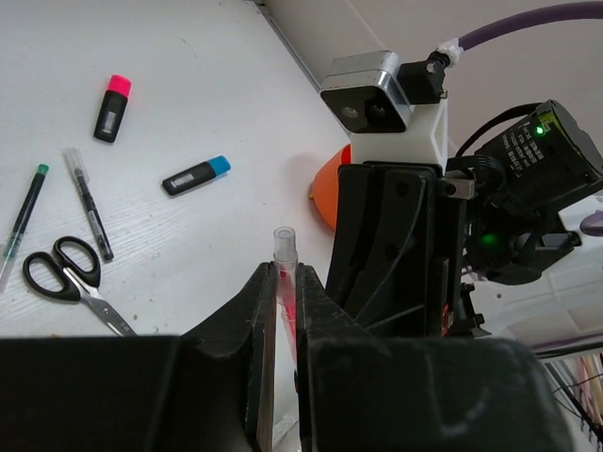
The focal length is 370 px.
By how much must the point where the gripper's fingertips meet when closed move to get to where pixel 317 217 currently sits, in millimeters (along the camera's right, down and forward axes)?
(27, -40, 473)

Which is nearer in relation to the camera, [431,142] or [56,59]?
[431,142]

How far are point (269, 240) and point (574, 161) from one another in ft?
1.278

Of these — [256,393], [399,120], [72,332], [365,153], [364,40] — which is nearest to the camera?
[256,393]

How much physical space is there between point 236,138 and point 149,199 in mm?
192

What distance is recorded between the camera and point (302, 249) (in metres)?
0.571

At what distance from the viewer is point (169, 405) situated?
0.035 metres

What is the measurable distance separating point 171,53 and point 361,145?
0.502m

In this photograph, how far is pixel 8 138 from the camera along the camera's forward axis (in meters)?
0.388

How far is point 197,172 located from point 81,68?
0.202 metres

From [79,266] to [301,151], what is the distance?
42.2 centimetres

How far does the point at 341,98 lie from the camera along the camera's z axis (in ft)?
0.643

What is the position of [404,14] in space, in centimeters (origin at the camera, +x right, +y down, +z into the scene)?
(19.6, -42.2, 71.1)

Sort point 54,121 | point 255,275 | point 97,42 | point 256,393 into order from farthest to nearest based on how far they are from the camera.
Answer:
1. point 97,42
2. point 54,121
3. point 255,275
4. point 256,393

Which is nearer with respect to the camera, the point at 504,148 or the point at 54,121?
the point at 504,148

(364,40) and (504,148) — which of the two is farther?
(364,40)

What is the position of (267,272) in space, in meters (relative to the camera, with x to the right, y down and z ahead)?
(-0.013, 0.015, 0.130)

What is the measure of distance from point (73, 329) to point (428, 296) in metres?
0.327

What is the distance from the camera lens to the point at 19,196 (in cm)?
37.0

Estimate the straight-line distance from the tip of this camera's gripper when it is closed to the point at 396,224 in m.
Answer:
0.070

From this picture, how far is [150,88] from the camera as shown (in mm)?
532

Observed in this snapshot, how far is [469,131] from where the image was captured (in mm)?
720

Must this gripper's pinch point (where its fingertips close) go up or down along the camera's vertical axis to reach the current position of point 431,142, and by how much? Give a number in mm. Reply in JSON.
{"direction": "up", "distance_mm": 64}

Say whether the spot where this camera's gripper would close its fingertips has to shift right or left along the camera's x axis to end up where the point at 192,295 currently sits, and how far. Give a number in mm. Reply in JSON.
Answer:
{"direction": "left", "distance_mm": 126}

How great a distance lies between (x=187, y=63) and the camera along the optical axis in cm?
60.2

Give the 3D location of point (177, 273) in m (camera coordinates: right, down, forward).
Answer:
(-0.149, 0.050, 0.434)

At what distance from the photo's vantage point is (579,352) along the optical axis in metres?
0.705
